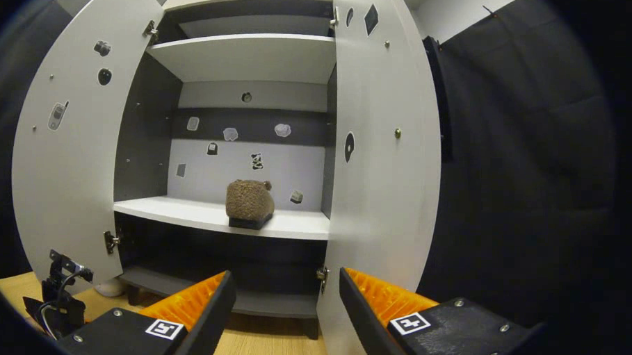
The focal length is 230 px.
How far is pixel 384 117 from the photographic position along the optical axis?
17.6 centimetres

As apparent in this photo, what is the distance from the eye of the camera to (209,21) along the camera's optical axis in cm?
40.3

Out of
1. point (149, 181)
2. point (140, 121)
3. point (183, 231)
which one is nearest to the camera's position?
point (140, 121)

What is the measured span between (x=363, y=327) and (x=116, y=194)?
0.50m

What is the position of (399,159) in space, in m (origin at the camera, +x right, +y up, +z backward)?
(0.061, 0.014, -0.151)

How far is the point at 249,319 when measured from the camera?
42.4 centimetres

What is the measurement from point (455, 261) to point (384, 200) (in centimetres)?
78.2

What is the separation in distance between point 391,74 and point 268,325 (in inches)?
23.03

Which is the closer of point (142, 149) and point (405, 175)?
point (405, 175)

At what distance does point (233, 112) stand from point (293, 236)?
49.6cm

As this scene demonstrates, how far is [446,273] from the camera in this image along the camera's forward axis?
26.91 inches

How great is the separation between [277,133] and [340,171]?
0.39m

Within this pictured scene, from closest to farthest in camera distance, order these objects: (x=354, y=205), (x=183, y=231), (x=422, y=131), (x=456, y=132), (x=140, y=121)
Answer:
(x=422, y=131) → (x=354, y=205) → (x=140, y=121) → (x=183, y=231) → (x=456, y=132)

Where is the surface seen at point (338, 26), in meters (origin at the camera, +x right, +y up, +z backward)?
(0.059, 0.334, -0.336)

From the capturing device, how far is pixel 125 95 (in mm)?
296

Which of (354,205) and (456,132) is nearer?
(354,205)

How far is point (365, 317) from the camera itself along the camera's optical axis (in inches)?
3.65

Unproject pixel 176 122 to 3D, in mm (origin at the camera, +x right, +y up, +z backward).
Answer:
(-451, 204, -599)

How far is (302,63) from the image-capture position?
500 millimetres

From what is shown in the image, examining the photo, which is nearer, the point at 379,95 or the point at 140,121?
the point at 379,95

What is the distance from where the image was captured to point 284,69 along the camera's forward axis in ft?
1.77

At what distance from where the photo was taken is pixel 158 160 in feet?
1.62

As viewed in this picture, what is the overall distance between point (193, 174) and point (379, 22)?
675 mm
